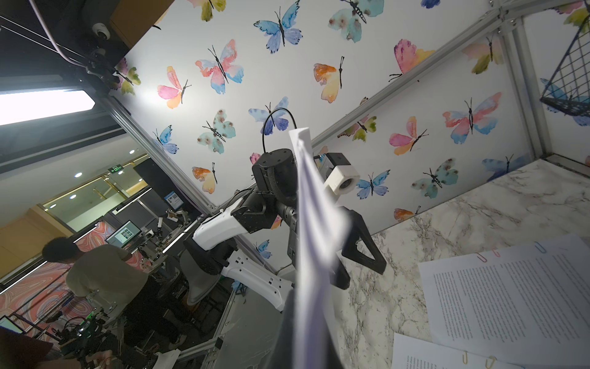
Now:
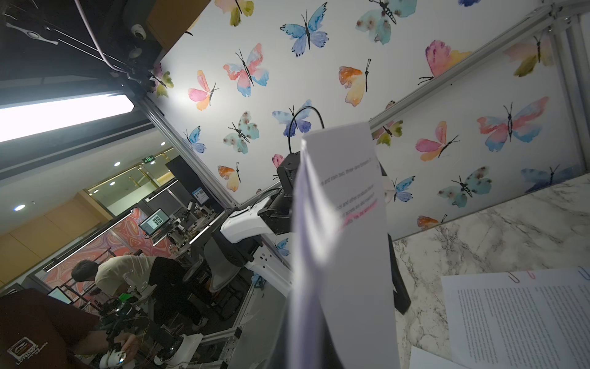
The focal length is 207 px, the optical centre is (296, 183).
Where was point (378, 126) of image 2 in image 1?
[352, 122]
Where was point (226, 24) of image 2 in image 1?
[196, 18]
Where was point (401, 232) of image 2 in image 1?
[380, 225]
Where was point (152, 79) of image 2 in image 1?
[116, 75]
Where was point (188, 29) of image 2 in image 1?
[156, 23]
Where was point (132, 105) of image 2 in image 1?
[93, 102]
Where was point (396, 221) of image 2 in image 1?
[375, 215]
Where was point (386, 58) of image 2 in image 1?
[358, 56]
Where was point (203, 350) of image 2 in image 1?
[181, 367]
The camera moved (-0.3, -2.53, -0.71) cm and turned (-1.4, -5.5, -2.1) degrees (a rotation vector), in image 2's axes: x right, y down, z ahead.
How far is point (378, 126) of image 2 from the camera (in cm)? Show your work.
Same point in image 1: (352, 122)
Lens distortion: small
Without the rotation = (352, 122) rotated by (1.4, 5.5, 2.1) degrees = (377, 117)
Shift in y = 117 - 126 = -9 px, too small to triangulate
Estimated depth ≈ 59.8 cm
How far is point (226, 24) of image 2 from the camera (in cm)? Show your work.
Same point in image 1: (196, 18)
Lens distortion: small, but non-square pixels can throw off triangulation
Estimated depth ≈ 62.5 cm
